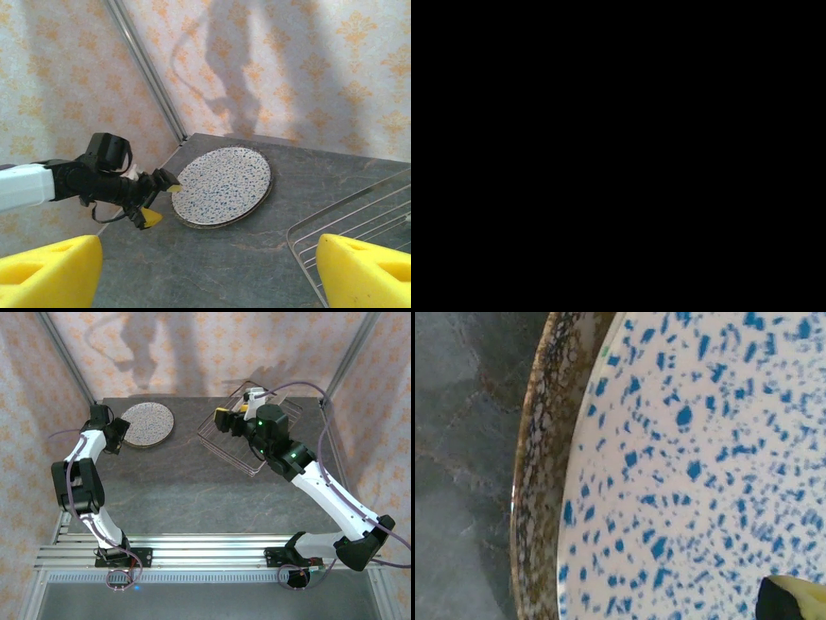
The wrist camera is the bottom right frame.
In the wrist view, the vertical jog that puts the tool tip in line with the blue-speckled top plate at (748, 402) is 24 millimetres up.
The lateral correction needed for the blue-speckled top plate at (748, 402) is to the right.
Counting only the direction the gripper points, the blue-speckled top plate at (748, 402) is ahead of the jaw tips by 63 millimetres.
